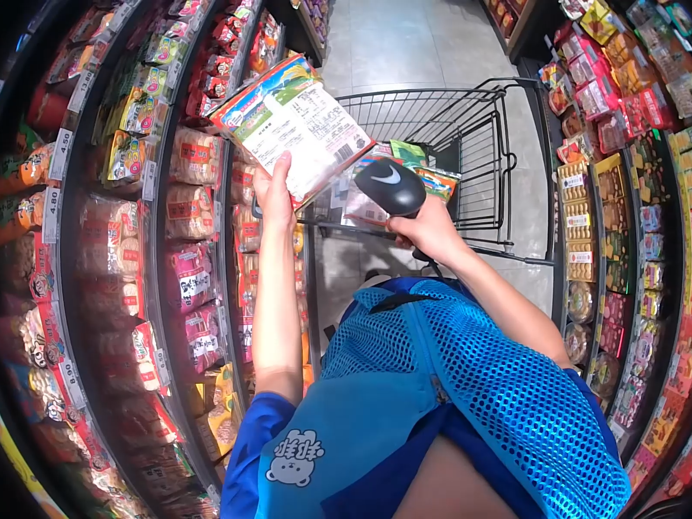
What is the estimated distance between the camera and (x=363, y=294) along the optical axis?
47.3cm

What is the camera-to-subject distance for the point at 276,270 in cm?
39.0

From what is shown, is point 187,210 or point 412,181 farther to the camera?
point 187,210

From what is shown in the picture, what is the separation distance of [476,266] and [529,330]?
0.12 m

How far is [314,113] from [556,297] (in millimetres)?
1532

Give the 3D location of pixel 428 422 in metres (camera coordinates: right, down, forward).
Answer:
(0.063, 0.130, 0.173)

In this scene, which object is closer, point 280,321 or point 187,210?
point 280,321

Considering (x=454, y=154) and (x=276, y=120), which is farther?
(x=454, y=154)

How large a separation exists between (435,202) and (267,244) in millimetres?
250

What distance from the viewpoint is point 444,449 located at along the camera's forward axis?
0.15 meters

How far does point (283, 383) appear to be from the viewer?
34.0cm

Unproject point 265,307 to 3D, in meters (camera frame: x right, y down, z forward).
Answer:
(-0.120, 0.071, 0.380)

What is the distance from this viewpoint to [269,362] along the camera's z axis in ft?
1.19

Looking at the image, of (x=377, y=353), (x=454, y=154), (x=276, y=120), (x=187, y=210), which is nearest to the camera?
(x=377, y=353)

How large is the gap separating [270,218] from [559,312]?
5.000 feet

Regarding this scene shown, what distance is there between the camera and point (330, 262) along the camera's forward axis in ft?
4.71

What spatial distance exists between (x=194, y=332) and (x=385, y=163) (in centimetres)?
61.4

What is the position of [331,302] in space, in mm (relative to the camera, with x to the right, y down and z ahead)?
(-85, 243, 1472)

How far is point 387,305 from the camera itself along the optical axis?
43.2 cm

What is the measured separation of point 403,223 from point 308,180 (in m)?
0.16

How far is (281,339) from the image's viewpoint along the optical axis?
1.241ft

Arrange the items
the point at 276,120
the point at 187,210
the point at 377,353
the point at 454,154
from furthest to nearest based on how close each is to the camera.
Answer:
the point at 454,154 → the point at 187,210 → the point at 276,120 → the point at 377,353

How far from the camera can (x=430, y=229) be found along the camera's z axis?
326 millimetres
